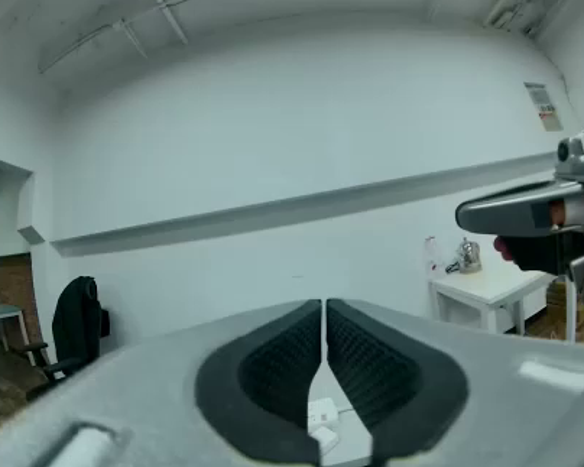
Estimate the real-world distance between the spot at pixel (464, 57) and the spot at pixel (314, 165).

Roughly 1.76 m in a straight line.

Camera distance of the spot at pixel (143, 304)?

1.64 m.

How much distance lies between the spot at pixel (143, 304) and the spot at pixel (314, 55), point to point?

Best guess: 2.39 m.

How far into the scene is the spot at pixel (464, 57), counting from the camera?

Roughly 1.16 m.

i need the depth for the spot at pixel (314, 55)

About 1.33 m from the camera.

